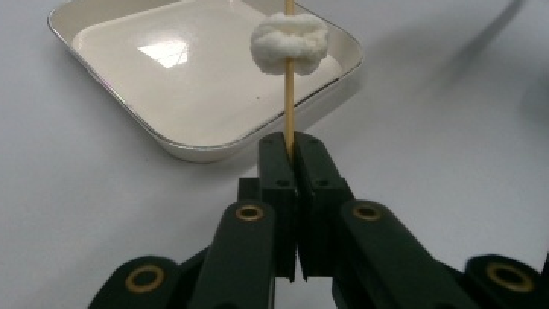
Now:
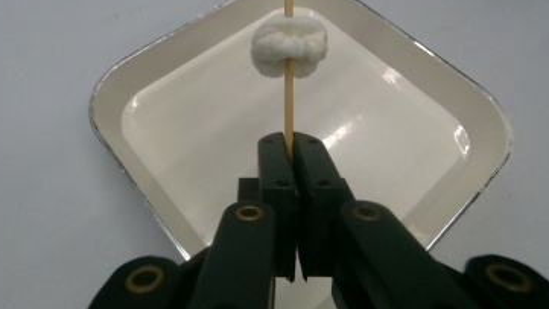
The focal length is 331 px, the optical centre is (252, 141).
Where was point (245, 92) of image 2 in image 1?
[176, 33]
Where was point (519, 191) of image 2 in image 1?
[376, 99]
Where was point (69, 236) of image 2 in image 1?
[15, 105]
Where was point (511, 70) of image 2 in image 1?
[374, 40]
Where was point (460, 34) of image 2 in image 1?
[339, 20]
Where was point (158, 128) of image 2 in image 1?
[104, 48]
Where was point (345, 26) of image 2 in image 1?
[256, 5]
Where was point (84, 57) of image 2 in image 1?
[46, 7]
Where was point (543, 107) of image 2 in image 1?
[394, 59]
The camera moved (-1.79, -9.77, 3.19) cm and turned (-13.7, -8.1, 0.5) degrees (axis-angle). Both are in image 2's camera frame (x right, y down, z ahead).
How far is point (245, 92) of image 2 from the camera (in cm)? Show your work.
In image 1: (176, 33)
Lens distortion: small
With the camera's turn undone = (176, 33) rotated by (13.7, 8.1, -0.5) degrees = (217, -59)
Disparity in y = -59 - 92 = -151 px
Pixels from centre = -59 - 141 = -200 px
Depth = (focal length · move down - pixels from centre · move ahead) / disparity = (331 · (-9.77) - (-200) · 3.19) / (-151) = (-3233.87 - (-638)) / (-151) = -2595.87 / (-151) = 17.2 cm
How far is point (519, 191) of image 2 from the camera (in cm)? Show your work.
In image 1: (376, 99)
Lens distortion: small
With the camera's turn undone = (376, 99) rotated by (13.7, 8.1, -0.5) degrees = (443, 7)
Disparity in y = 7 - 191 = -184 px
Pixels from centre = 7 - 141 = -134 px
Depth = (focal length · move down - pixels from centre · move ahead) / disparity = (331 · (-9.77) - (-134) · 3.19) / (-184) = (-3233.87 - (-427.46)) / (-184) = -2806.41 / (-184) = 15.3 cm
